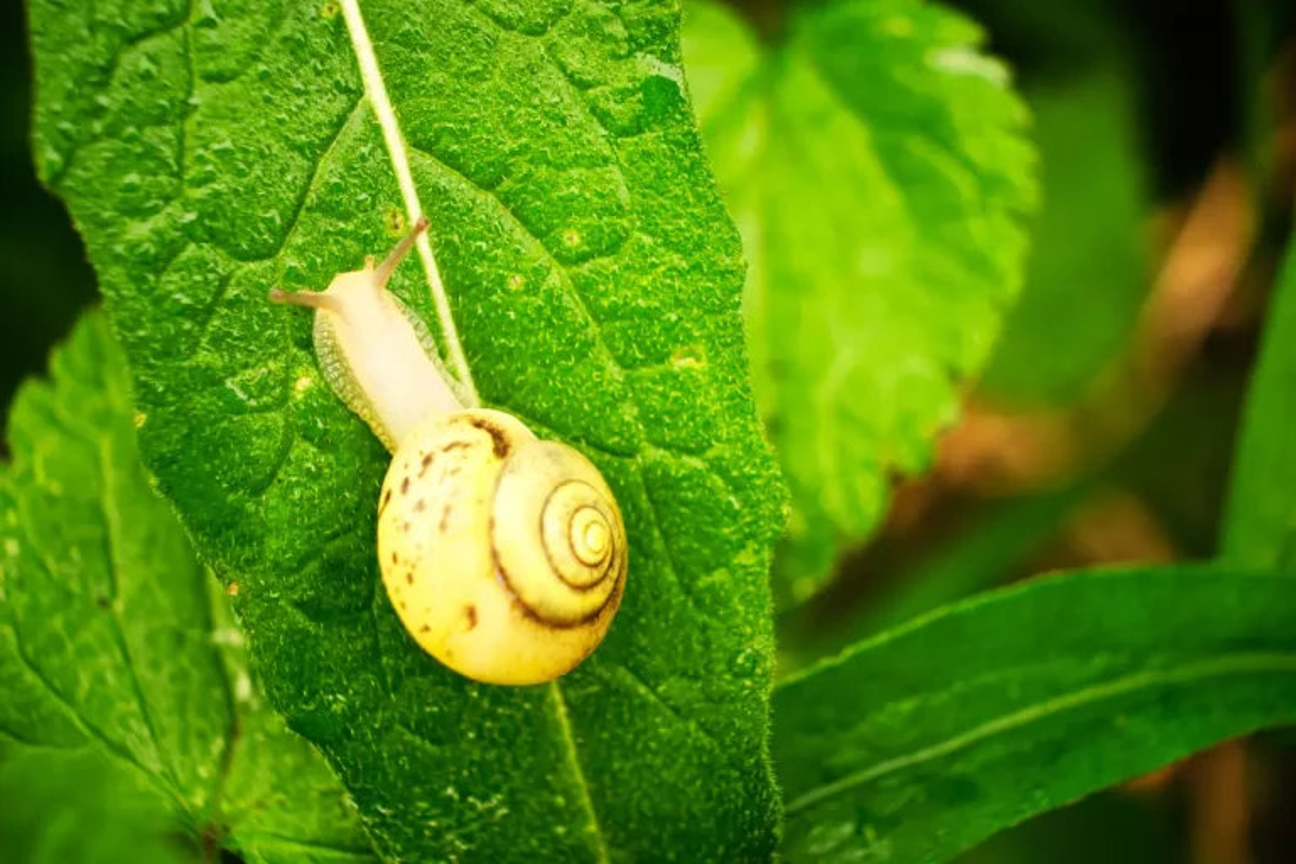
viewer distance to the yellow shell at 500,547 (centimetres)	8
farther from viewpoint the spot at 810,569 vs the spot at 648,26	spot at 810,569
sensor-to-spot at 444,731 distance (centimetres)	8
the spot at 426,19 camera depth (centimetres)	8
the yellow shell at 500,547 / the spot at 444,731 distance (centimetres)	1
